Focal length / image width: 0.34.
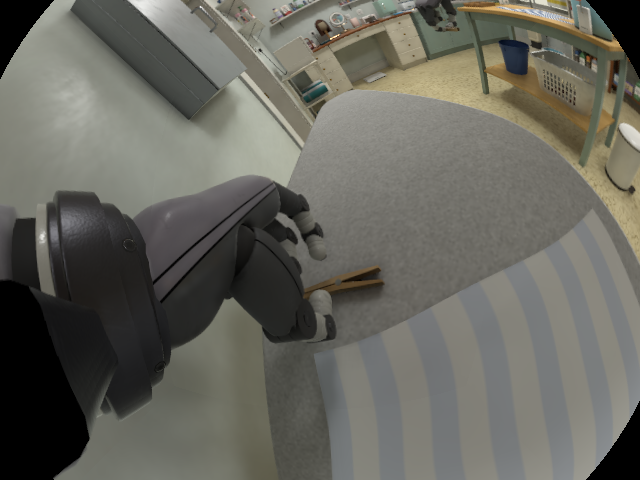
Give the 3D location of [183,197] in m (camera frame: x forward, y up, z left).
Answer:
(0.063, 0.015, 0.047)

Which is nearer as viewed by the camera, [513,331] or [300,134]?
[513,331]

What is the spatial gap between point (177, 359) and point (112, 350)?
0.213m

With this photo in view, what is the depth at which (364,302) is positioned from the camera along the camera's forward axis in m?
0.165

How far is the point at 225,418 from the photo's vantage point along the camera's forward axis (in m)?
0.171

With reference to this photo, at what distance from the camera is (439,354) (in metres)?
0.115

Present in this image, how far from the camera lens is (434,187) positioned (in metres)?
0.180

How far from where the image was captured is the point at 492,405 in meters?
0.076

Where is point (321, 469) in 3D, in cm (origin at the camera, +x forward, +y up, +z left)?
(10.2, -18.3, -0.1)

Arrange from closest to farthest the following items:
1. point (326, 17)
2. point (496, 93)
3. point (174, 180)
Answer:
point (174, 180), point (496, 93), point (326, 17)

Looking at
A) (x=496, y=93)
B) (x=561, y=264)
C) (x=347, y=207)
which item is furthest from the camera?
(x=496, y=93)

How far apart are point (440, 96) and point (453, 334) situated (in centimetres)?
229.6

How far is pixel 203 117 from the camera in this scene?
37.7 cm

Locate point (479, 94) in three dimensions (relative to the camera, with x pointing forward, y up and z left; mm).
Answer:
(1286, 1350, -1480)

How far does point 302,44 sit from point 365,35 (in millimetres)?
1189

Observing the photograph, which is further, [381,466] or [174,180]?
[174,180]

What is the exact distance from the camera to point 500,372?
0.278 feet

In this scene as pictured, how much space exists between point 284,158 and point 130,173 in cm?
59.8

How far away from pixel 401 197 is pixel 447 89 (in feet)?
7.647

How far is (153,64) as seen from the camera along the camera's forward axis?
0.698 feet

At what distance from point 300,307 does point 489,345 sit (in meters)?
0.126

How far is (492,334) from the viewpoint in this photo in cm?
10.0

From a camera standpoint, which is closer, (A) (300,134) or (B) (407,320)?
(B) (407,320)
